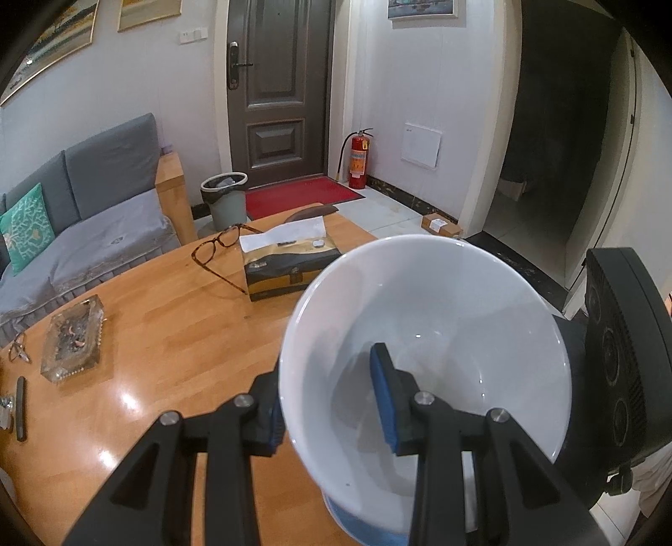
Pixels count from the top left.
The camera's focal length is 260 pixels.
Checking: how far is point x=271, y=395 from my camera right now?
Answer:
83 mm
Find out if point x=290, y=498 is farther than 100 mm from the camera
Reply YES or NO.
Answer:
YES
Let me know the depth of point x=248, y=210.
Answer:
1638 mm
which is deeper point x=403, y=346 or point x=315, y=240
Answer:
Point x=315, y=240
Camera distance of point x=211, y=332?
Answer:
353 mm
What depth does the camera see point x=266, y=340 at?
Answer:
351 mm
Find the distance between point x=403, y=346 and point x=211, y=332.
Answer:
311 mm
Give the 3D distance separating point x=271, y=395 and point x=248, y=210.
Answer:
1745 mm
